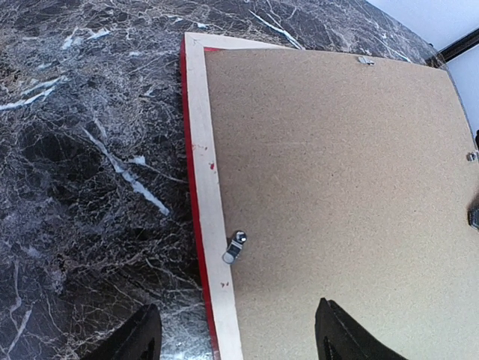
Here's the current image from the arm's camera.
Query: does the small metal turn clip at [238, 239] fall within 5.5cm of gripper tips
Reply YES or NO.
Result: NO
